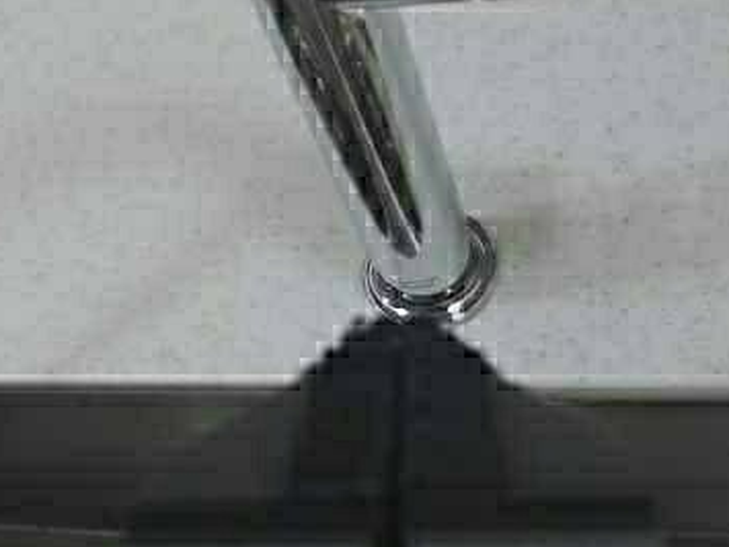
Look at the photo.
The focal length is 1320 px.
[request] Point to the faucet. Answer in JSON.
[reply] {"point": [376, 124]}
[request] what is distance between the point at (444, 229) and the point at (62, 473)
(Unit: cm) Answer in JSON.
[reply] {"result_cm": 23.3}
